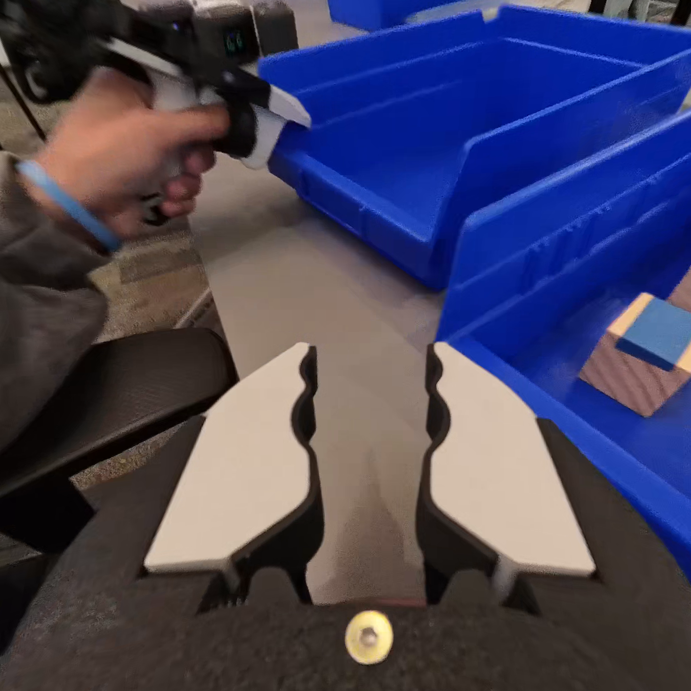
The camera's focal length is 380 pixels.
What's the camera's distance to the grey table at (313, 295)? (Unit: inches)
10.9 in
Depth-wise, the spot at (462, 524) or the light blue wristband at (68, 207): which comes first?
The spot at (462, 524)
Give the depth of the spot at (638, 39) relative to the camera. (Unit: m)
0.309 m
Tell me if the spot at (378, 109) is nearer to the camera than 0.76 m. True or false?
True
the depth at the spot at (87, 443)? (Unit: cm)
22.4 cm
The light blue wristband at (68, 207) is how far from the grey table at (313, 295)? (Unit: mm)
156 mm
